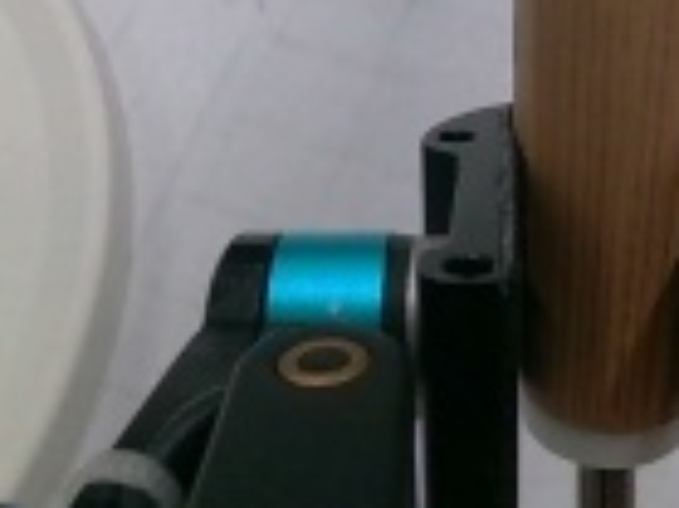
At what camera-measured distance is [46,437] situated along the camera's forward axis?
0.198 meters

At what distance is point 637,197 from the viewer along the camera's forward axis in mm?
81

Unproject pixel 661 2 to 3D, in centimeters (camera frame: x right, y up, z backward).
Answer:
(2.5, 2.0, -7.9)

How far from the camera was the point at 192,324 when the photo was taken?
0.210m

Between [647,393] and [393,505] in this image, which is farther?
[647,393]

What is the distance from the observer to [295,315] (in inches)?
3.14

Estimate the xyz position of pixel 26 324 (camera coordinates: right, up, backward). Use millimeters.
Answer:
(-55, -12, -203)

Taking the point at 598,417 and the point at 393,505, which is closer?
the point at 393,505

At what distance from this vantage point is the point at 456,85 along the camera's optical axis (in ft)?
0.725

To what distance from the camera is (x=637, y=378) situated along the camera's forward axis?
86mm

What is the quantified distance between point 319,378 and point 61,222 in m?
0.150

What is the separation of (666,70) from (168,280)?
5.78 inches

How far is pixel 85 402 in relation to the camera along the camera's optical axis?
0.205 metres

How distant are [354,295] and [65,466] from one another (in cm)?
13.9

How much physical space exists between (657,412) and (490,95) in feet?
0.458

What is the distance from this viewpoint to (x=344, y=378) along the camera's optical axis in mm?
69

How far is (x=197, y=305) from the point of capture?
8.31 inches

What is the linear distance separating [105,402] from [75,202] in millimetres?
38

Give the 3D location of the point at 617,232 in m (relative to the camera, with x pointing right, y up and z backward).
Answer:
(0.022, 0.002, -0.082)

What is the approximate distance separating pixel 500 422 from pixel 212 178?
152 mm
